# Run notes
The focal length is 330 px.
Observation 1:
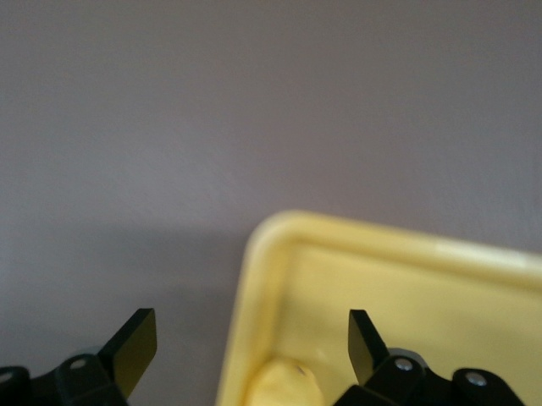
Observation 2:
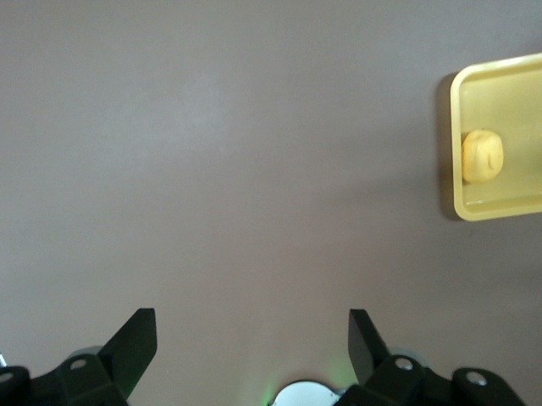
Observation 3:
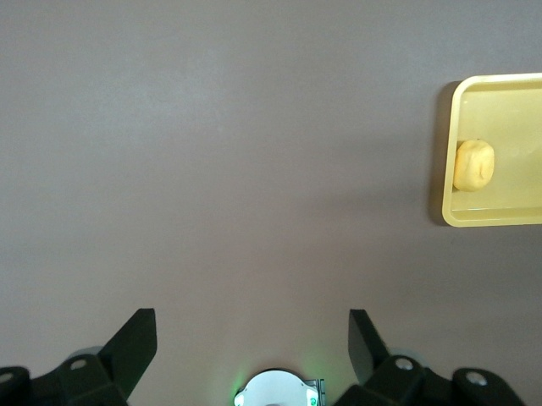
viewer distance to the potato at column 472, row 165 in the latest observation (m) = 0.55
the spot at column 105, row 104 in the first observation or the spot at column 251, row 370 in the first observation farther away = spot at column 105, row 104 in the first observation
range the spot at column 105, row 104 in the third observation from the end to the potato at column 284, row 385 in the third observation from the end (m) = 0.30
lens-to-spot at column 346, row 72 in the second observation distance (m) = 0.56
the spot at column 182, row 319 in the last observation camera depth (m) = 0.68
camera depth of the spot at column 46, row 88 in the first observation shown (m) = 0.35
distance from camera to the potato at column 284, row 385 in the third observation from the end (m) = 0.24
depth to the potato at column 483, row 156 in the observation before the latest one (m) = 0.54
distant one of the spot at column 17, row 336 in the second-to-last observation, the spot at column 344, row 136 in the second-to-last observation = spot at column 17, row 336 in the second-to-last observation
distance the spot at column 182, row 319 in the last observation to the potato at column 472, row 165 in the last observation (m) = 0.62
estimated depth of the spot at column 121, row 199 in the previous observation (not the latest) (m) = 0.63
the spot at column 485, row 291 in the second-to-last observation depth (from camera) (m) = 0.63
